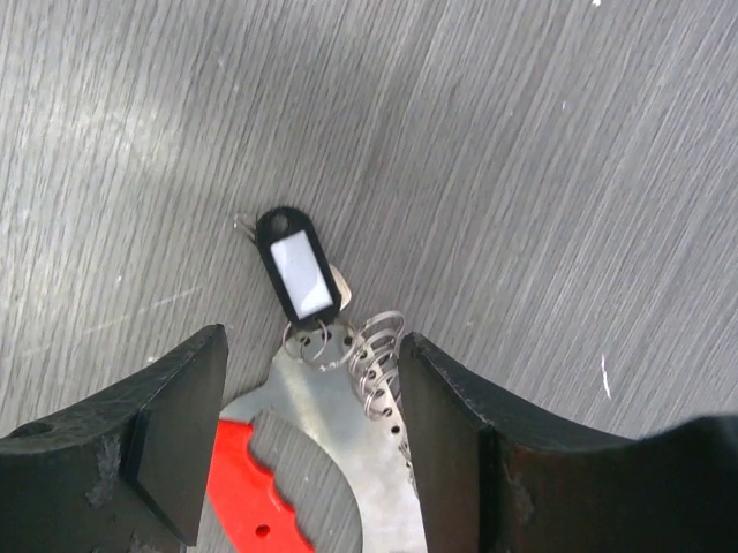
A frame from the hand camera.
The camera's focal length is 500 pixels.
Measured from the camera, pixel (333, 137) is 0.176 m away.
Behind pixel (182, 506), at a greater camera distance, sits pixel (285, 447), by 0.105 m.
In the depth comparison of pixel (147, 108) and pixel (107, 408), the closer one is pixel (107, 408).
The range from the camera to pixel (385, 372) is 0.209 m.
The camera is separated from pixel (664, 279) by 0.238 m.
